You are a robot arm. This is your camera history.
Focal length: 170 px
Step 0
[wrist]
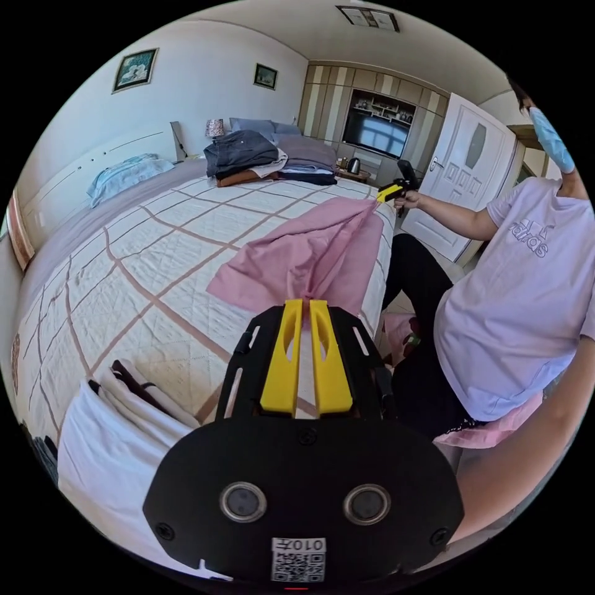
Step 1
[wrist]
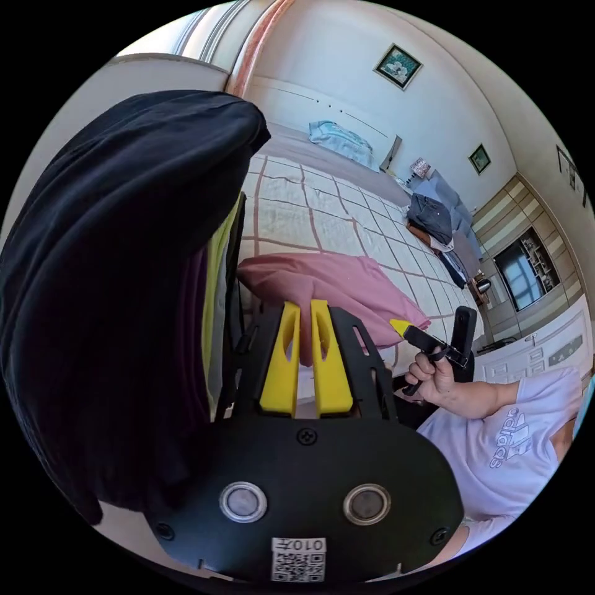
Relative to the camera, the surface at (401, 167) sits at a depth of 1837 mm.
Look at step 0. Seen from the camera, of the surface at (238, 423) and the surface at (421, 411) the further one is the surface at (421, 411).
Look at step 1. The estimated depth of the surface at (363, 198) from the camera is 865 mm.
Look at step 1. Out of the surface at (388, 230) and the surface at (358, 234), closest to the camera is the surface at (358, 234).
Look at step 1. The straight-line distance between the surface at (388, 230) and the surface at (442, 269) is 517 mm.
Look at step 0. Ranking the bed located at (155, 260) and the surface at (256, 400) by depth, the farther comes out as the bed located at (155, 260).
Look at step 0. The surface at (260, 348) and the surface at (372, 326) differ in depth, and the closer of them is the surface at (260, 348).
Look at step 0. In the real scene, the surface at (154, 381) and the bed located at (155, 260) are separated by 285 mm, point to point.
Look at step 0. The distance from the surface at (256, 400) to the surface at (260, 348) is 27 mm.
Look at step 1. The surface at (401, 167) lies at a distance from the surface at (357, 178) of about 1746 mm.
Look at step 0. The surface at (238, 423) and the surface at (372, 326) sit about 344 mm from each other.
